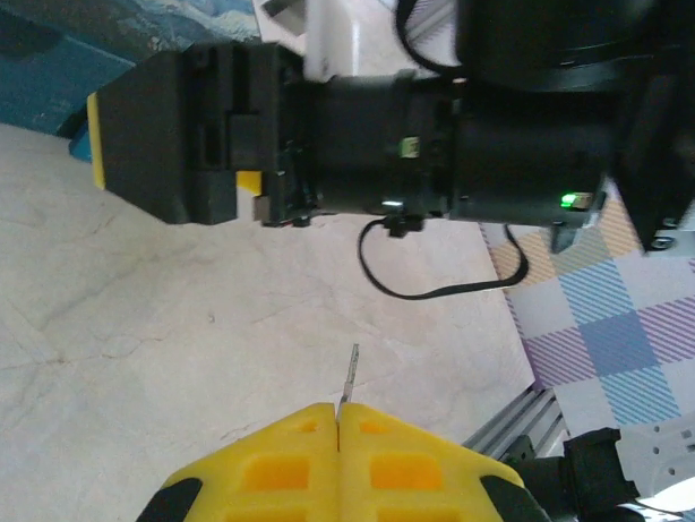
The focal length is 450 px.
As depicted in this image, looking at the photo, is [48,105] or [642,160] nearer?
[642,160]

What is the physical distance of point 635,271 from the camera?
2.326ft

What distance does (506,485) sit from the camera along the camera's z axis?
0.061 meters

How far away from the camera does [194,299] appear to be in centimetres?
26.8

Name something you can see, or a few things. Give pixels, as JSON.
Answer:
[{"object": "key", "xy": [350, 378]}]

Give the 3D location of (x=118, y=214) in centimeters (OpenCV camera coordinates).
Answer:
(-13.0, -2.6, 24.8)

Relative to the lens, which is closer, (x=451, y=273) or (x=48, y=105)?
(x=48, y=105)

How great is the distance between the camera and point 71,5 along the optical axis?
18.2 cm

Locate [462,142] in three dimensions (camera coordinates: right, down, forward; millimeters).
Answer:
(38, -39, 146)

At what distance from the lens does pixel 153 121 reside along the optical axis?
0.148 metres

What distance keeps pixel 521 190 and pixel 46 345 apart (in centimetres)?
21.0

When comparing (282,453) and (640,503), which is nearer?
(282,453)

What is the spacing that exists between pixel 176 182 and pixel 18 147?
130mm

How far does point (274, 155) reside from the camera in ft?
0.472

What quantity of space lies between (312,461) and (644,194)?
13.8cm

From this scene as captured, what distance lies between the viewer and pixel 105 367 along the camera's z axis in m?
0.214

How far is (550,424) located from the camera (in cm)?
70.3

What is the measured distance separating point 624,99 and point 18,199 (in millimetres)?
254
